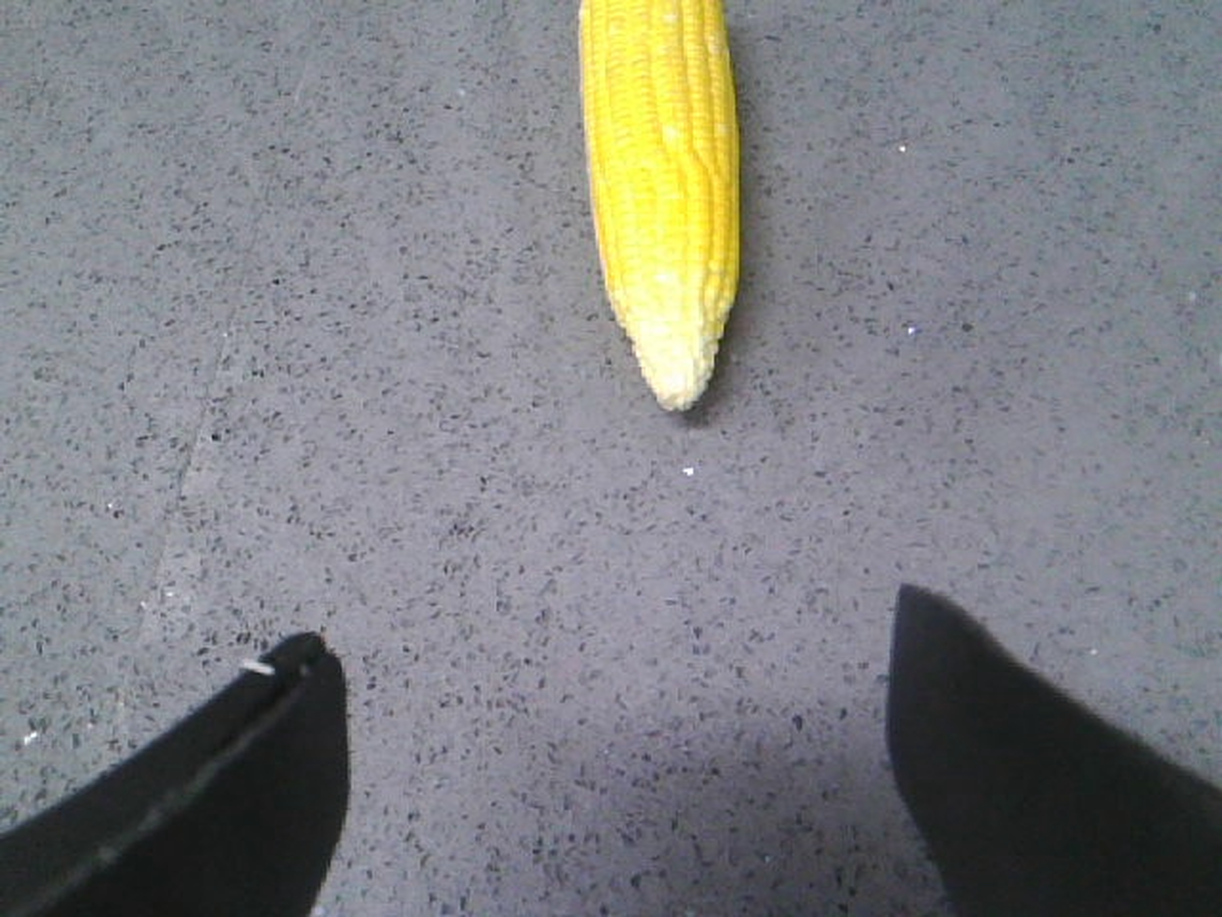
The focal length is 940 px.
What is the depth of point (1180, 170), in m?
0.331
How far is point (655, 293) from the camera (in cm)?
26.6
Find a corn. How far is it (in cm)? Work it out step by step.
Location: (655, 56)
Opposite edges: (593, 207), (738, 195)
Size in the image = √((738 − 593)² + (207 − 195)²) = 145 px
True size ≈ 4.4 cm
Distance from the camera = focal length × true size ÷ size in the image = 940 × 4.4 ÷ 145 = 28.5 cm
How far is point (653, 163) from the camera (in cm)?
28.1
